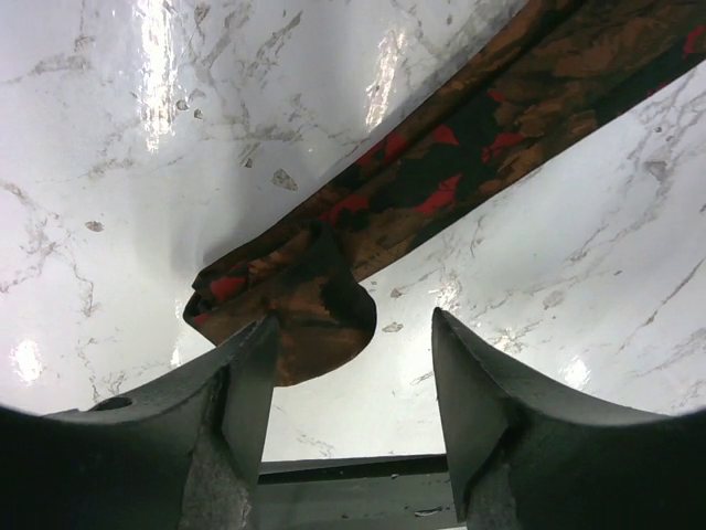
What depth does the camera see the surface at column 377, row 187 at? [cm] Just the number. 16.0
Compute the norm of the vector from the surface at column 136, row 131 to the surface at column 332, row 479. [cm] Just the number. 28.8
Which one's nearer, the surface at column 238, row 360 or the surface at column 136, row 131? surface at column 238, row 360
